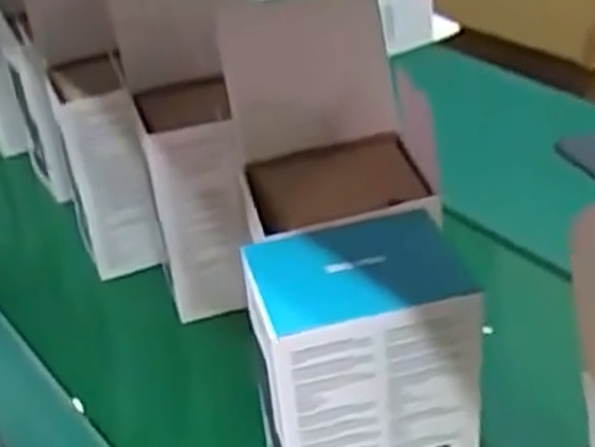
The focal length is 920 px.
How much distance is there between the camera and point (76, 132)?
97.6 centimetres

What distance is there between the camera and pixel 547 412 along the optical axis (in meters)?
1.035

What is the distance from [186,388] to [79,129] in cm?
30.4

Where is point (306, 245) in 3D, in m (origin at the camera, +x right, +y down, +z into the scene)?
(0.007, 0.017, 0.688)

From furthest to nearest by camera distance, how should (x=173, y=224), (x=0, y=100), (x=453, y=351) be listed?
(x=0, y=100) → (x=173, y=224) → (x=453, y=351)

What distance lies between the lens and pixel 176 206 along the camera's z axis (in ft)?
3.083

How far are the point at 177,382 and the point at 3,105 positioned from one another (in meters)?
0.498

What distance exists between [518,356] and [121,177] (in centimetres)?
47.8

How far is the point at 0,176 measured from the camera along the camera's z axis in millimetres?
1419

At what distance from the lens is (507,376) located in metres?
1.028

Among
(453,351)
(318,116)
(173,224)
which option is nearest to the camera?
(453,351)

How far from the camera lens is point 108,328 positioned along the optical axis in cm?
111.4

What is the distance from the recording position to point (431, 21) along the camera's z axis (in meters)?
1.545

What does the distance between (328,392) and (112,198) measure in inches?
18.49

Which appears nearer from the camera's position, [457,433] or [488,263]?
[457,433]

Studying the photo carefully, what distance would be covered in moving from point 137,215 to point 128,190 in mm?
35

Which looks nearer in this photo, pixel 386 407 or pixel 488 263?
pixel 386 407

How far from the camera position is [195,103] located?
3.056 ft

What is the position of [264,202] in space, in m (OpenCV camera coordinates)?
(-0.029, -0.018, 0.798)

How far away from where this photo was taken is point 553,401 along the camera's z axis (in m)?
1.030

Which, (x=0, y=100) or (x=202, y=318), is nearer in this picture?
(x=202, y=318)

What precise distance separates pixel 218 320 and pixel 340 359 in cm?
38.1

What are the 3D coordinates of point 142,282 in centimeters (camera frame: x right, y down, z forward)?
(-18.2, 6.9, 107.2)
